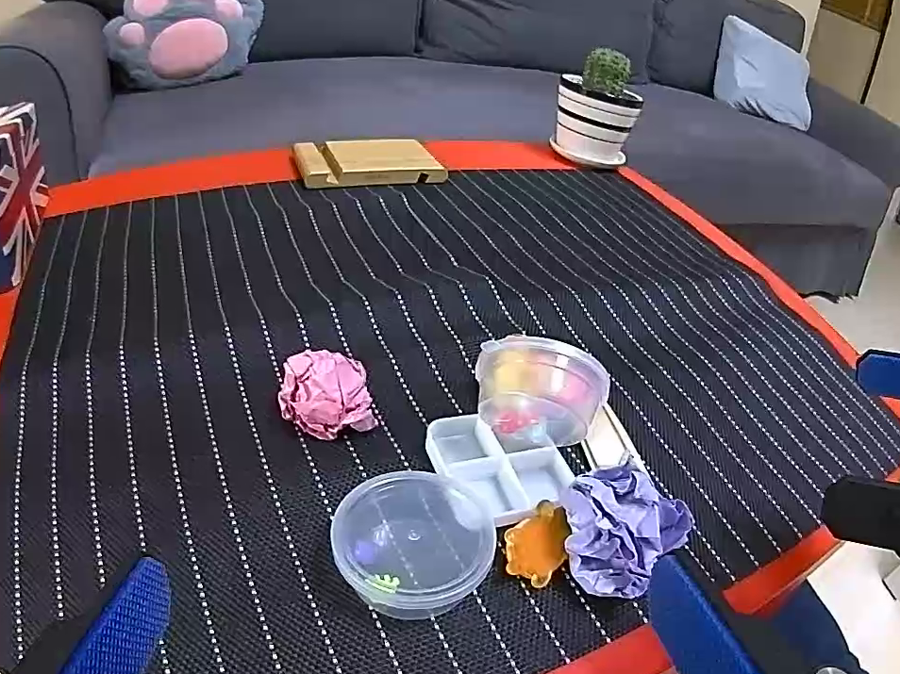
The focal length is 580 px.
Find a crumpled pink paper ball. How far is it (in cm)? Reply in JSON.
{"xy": [326, 392], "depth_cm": 25.2}
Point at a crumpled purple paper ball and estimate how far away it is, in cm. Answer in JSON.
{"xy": [626, 529], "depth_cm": 20.4}
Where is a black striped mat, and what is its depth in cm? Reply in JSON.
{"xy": [214, 326], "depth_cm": 30.6}
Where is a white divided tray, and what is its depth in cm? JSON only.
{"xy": [502, 467], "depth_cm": 24.9}
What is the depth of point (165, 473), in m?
0.24
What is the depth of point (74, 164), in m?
0.56
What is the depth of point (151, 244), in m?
0.38
